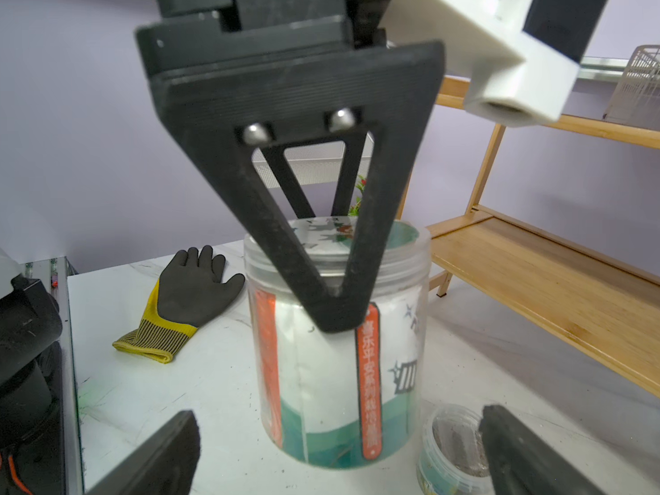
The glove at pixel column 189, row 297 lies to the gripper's left.
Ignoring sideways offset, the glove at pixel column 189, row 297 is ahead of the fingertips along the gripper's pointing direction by 31.5 cm.
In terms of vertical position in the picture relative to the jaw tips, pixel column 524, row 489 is further down.
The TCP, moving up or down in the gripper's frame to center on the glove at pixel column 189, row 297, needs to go 17.2 cm down.
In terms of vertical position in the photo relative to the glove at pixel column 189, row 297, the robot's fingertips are further down.
